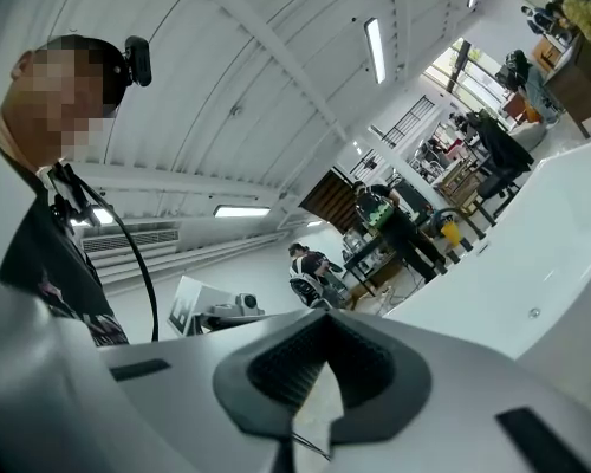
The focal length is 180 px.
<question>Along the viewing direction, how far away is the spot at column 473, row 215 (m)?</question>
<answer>1.850 m or so.</answer>
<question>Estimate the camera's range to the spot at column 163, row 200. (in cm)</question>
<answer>Roughly 193.8 cm.</answer>
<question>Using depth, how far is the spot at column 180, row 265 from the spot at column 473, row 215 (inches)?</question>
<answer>roughly 181.5 in</answer>
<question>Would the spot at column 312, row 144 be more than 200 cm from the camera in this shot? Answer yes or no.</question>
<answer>yes</answer>
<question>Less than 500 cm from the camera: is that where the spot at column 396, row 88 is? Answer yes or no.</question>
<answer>yes</answer>
